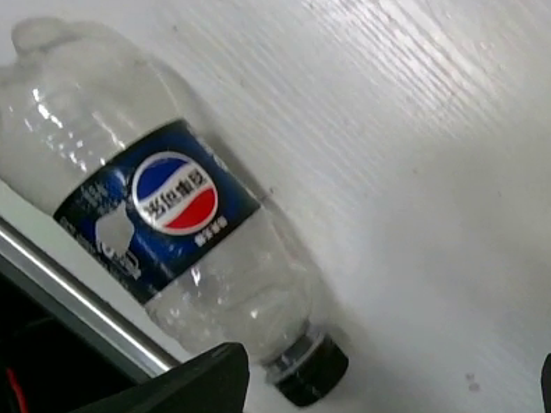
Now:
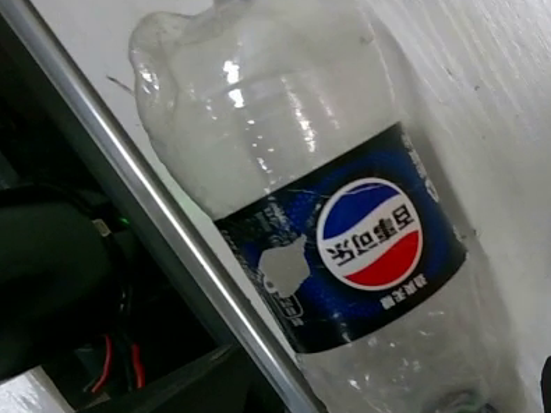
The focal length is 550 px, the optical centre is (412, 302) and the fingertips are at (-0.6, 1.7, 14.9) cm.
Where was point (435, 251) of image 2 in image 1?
[229, 200]
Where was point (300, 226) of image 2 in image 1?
[119, 195]
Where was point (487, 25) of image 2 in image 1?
[236, 38]
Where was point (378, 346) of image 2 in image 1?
[200, 275]
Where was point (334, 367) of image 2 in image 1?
[172, 303]
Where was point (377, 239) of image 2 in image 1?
[180, 195]
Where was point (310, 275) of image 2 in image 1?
[135, 231]
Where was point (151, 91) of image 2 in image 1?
out of view
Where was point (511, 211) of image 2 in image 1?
[290, 171]
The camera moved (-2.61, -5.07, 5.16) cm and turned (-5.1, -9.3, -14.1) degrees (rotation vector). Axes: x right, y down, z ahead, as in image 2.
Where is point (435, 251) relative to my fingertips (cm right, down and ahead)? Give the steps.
Match in image 1: (229, 200)
Lens distortion: small
Corrected for the turn = (229, 200) rotated by (5.1, 9.3, 14.1) degrees = (355, 123)
Disparity in y = 123 − 251 = -128 px
Pixels from centre = 123 − 302 = -179 px
Depth = (focal length × move down − pixels from centre × move ahead) ÷ disparity = (550 × (-5.07) − (-179) × 5.16) ÷ (-128) = (-2788.5 − (-923.64)) ÷ (-128) = -1864.86 ÷ (-128) = 14.6 cm
Right of the camera = (x − centre x) × depth ÷ focal length = (435 − 412) × 14.6 ÷ 550 = 0.6 cm
Down from the camera = (y − centre y) × depth ÷ focal length = (251 − 302) × 14.6 ÷ 550 = -1.4 cm
From the fingertips = (right, down, depth) − fingertips = (0.6, -1.4, 14.6) − (-0.6, 1.7, 14.9) = (1.2, -3.1, -0.3) cm
Would the fingertips close on that exact spot? no
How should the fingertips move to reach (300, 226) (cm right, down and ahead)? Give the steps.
Match in image 1: (119, 195)
Lens distortion: small
Corrected for the turn = (119, 195) rotated by (5.1, 9.3, 14.1) degrees = (257, 97)
Disparity in y = 97 − 226 = -129 px
Pixels from centre = 97 − 302 = -205 px
Depth = (focal length × move down − pixels from centre × move ahead) ÷ disparity = (550 × (-5.07) − (-205) × 5.16) ÷ (-129) = (-2788.5 − (-1057.8)) ÷ (-129) = -1730.7 ÷ (-129) = 13.4 cm
Right of the camera = (x − centre x) × depth ÷ focal length = (300 − 412) × 13.4 ÷ 550 = -2.7 cm
Down from the camera = (y − centre y) × depth ÷ focal length = (226 − 302) × 13.4 ÷ 550 = -1.9 cm
From the fingertips = (right, down, depth) − fingertips = (-2.7, -1.9, 13.4) − (-0.6, 1.7, 14.9) = (-2.1, -3.6, -1.5) cm
Would the fingertips close on that exact spot? no
